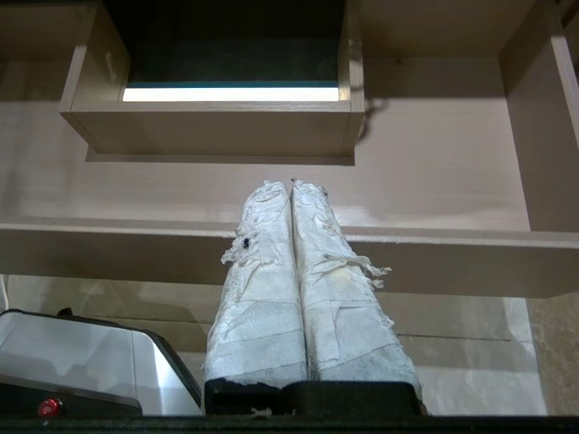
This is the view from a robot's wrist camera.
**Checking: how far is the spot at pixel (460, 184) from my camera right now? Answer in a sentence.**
Seen from the camera, the spot at pixel (460, 184) lies at a depth of 60.1 centimeters.

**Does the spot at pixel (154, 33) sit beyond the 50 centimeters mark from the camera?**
Yes

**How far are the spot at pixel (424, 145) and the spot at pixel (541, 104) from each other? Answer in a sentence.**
The distance of the spot at pixel (424, 145) from the spot at pixel (541, 104) is about 15.5 centimeters.

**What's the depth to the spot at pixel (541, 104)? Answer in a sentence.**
Relative to the camera, the spot at pixel (541, 104) sits at a depth of 56.2 centimeters.

